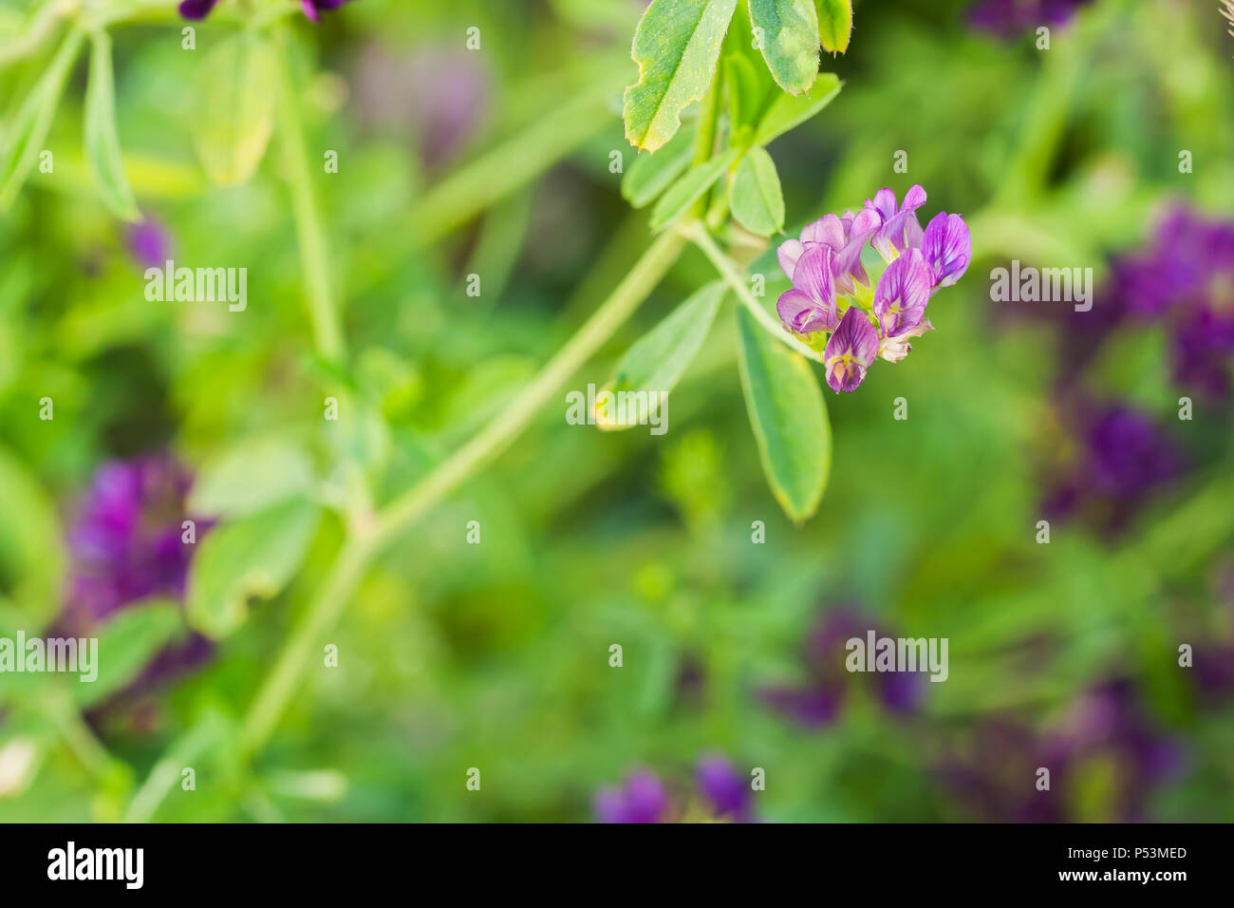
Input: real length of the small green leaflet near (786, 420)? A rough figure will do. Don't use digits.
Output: two centimetres
